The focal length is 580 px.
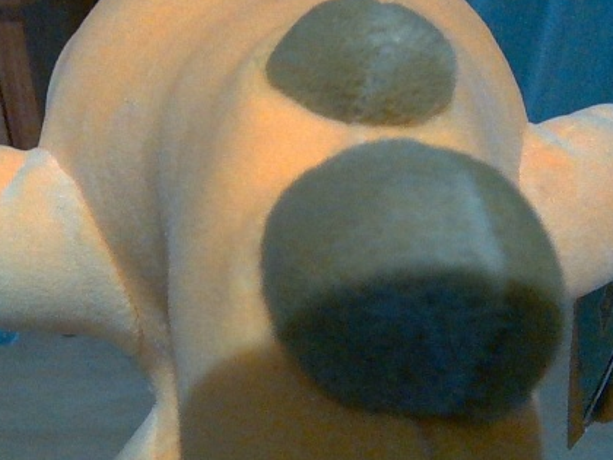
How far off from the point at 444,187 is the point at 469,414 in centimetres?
1.9

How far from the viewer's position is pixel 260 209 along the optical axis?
0.055 m

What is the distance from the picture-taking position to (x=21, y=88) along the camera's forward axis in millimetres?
677

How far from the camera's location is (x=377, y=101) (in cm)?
5.6

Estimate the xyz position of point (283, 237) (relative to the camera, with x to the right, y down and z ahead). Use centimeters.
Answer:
(-0.2, 0.1, 5.2)

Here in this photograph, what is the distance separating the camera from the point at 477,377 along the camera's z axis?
48 mm

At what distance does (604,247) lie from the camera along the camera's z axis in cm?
13.2

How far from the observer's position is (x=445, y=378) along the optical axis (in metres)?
0.048

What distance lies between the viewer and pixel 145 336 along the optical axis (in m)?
0.113

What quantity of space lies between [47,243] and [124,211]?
0.067 ft

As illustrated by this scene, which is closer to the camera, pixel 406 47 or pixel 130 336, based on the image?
pixel 406 47

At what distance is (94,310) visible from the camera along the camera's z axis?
11.1 centimetres

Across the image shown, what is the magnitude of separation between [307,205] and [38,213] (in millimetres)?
77

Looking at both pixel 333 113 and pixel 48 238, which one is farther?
pixel 48 238

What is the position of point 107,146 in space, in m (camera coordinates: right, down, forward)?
(-0.036, -0.015, 0.102)

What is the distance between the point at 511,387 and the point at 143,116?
7.1 cm

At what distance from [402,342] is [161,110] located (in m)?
0.060

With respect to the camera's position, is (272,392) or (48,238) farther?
(48,238)

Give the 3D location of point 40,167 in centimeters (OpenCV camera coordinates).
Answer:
(-5.4, -1.3, 11.3)

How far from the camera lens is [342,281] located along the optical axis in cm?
4.7
